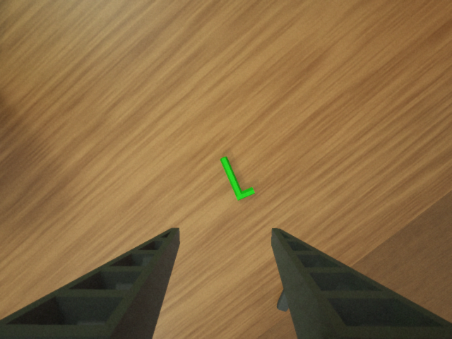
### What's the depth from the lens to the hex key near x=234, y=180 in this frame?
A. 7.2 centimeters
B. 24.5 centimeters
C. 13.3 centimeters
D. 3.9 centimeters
B.

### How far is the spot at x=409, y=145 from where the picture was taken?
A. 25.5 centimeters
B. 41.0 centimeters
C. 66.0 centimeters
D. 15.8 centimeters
A.

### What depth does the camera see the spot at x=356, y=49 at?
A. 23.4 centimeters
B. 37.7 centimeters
A.

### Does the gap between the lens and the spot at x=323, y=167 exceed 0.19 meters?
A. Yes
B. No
A.

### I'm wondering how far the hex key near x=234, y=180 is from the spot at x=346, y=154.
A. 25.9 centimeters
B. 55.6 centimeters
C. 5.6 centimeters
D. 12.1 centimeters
D.

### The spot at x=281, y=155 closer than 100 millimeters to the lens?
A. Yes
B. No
B.

